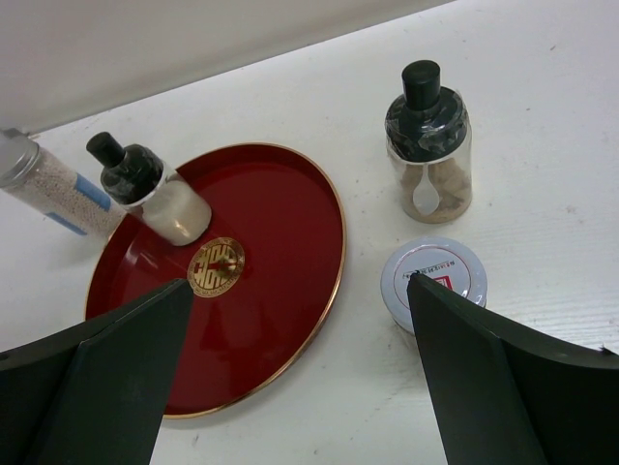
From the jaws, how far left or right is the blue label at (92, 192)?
250 millimetres to the left
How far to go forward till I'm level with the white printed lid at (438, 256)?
roughly 57 millimetres
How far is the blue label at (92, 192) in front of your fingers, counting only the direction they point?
roughly 244 millimetres
